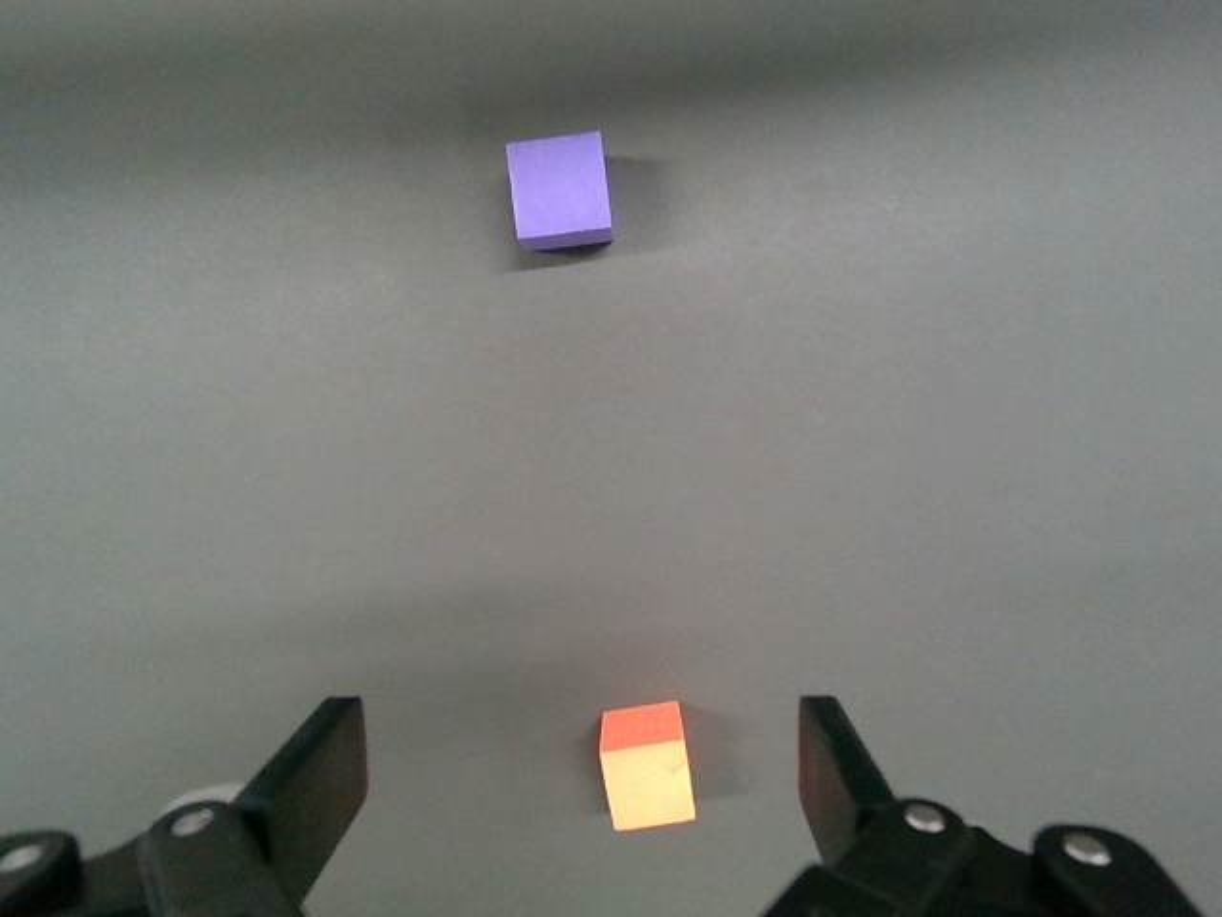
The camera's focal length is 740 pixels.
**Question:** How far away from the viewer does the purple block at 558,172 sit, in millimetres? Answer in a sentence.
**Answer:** The distance from the camera to the purple block at 558,172 is 469mm.

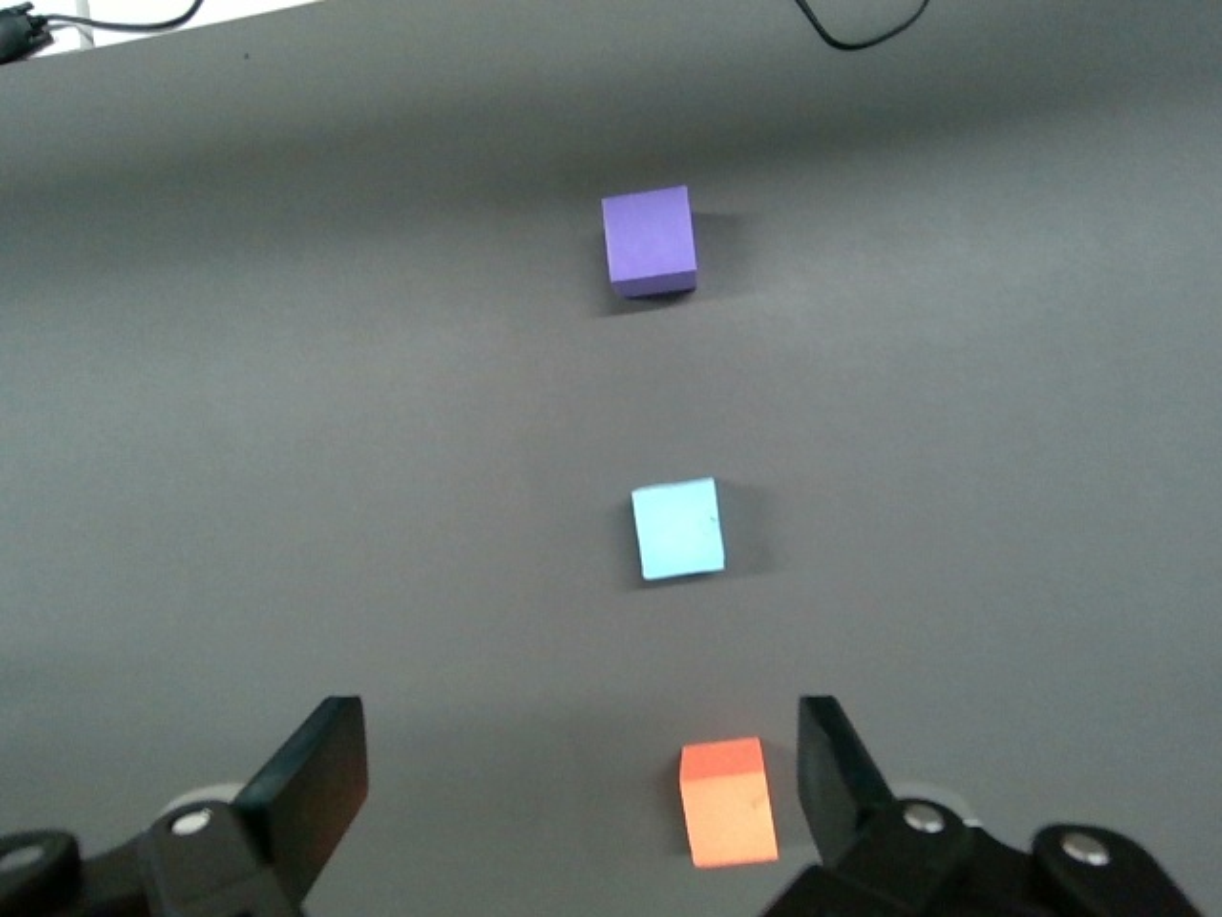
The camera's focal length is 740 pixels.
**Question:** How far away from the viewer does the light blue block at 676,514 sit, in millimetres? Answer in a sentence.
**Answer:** The distance from the camera to the light blue block at 676,514 is 526mm.

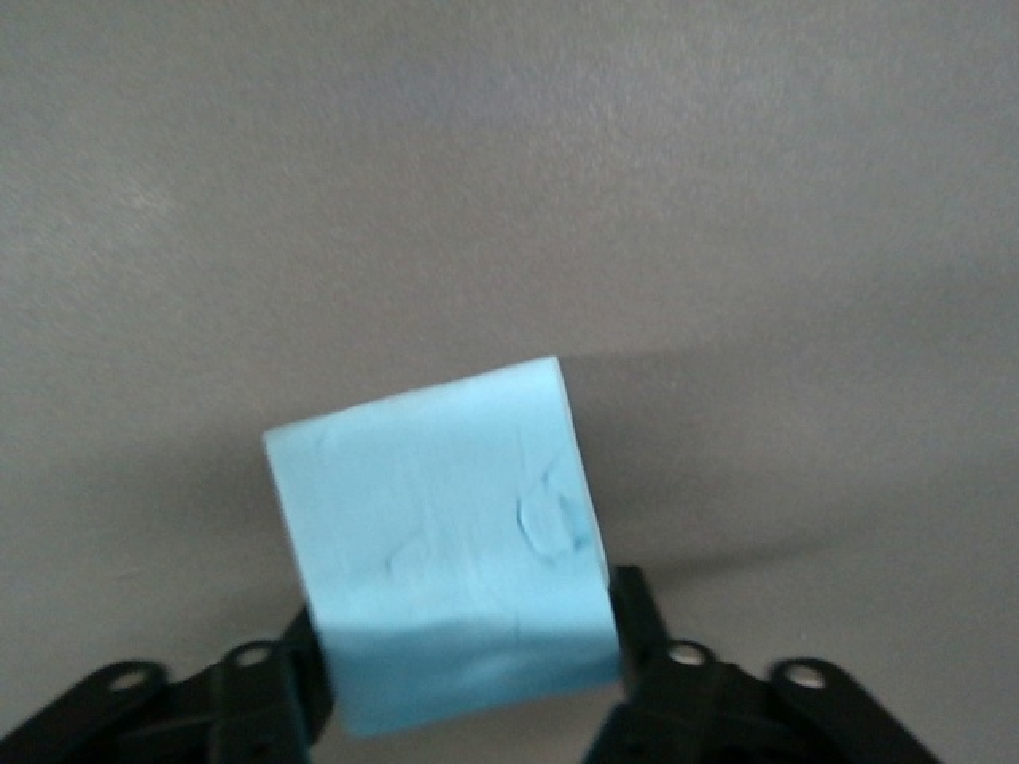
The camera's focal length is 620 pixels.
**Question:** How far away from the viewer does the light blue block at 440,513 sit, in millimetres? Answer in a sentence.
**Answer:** The distance from the camera to the light blue block at 440,513 is 124mm.

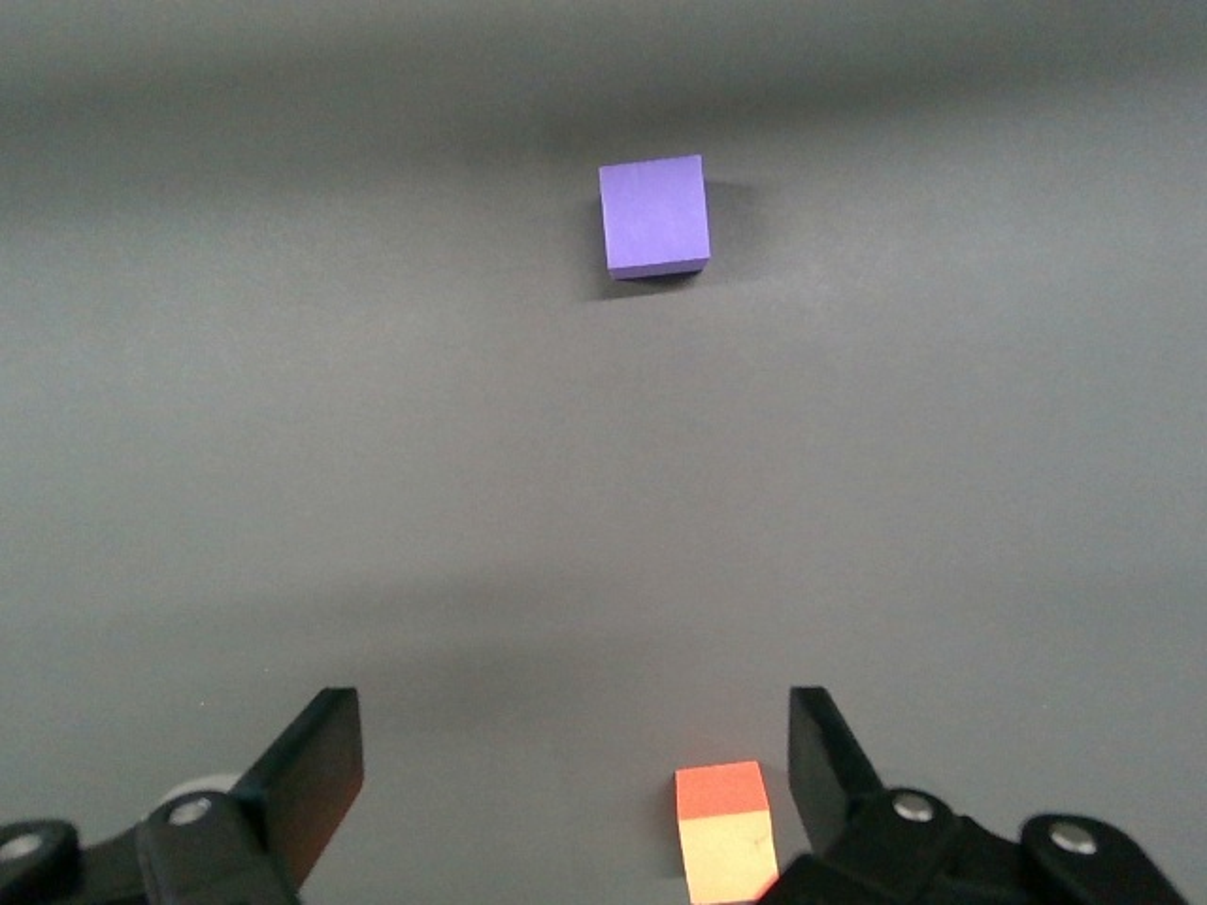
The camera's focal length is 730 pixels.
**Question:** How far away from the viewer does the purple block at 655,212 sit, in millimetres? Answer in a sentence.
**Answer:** The distance from the camera to the purple block at 655,212 is 432mm.

